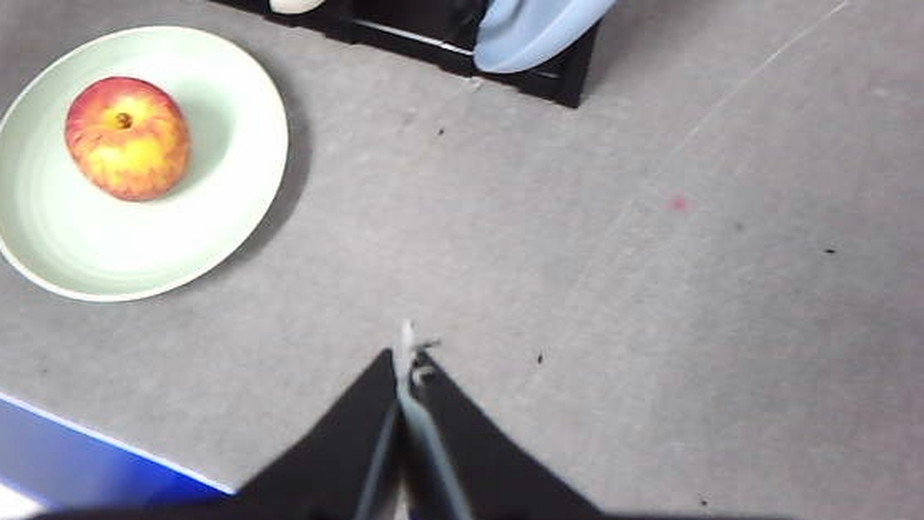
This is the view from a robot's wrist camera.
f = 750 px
(1) Which is smaller in real life, the apple or the plate at 83,243?
A: the plate B: the apple
Solution: B
(2) Is the apple down or up from the plate at 83,243, going by the image?
A: down B: up
Solution: B
(3) Would the apple need to be nudged right or left to be horizontally centred in the image?
A: right B: left
Solution: A
(4) Which way should someone move the plate at 83,243 so it appears centred left-to-right in the photo, with the camera unchanged?
A: right B: left
Solution: A
